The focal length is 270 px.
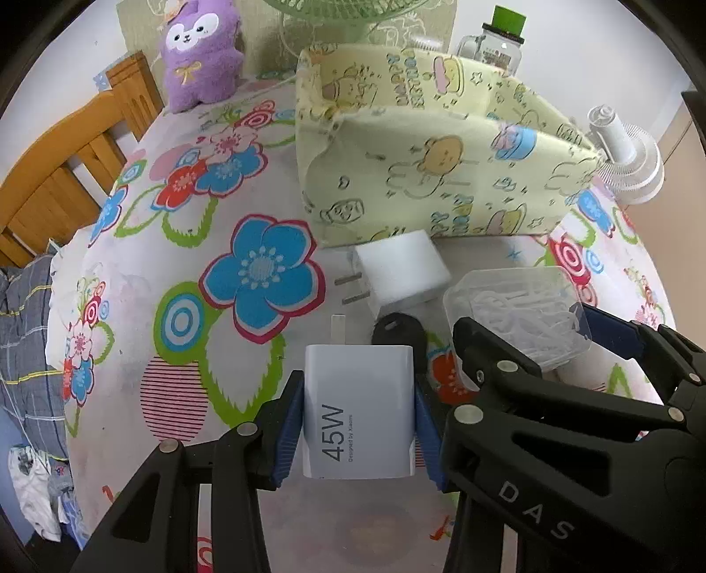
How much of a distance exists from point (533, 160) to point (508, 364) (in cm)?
11.3

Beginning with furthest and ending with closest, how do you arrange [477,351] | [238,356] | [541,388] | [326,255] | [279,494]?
[326,255] → [238,356] → [279,494] → [477,351] → [541,388]

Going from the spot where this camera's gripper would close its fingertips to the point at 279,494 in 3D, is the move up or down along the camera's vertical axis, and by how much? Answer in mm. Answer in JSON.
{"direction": "down", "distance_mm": 68}

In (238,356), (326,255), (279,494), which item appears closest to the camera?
(279,494)

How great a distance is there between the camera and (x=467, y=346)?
10.5 cm

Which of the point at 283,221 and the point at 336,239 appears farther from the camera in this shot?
the point at 283,221

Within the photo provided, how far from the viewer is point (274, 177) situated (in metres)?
0.204

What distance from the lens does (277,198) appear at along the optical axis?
0.638 feet

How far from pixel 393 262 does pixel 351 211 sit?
3.7 cm

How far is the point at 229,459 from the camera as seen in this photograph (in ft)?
0.192

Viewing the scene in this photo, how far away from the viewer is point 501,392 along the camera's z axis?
0.226 feet

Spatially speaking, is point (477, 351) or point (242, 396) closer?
point (477, 351)

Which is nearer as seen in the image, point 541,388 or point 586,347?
point 541,388

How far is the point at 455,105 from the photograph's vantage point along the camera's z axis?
200 mm

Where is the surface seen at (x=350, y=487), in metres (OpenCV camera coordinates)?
(-0.003, 0.097, 0.123)

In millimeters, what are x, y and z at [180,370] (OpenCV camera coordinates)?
(-111, 40, 142)

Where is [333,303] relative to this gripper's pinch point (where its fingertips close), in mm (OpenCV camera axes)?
(-13, -38, 32)

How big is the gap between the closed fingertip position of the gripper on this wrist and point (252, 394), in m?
0.061

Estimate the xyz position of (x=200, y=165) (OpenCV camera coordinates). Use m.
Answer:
(-0.160, -0.145, 0.215)

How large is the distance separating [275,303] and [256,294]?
15mm

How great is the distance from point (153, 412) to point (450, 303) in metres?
0.191

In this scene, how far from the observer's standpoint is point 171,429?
0.127m

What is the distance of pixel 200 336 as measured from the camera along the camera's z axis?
151 millimetres

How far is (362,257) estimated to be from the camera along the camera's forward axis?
5.81 inches

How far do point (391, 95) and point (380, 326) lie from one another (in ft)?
0.687

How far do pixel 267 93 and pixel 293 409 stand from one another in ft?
1.335

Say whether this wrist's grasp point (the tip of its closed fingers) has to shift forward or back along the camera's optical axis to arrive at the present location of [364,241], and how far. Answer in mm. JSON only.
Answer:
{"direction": "forward", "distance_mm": 38}
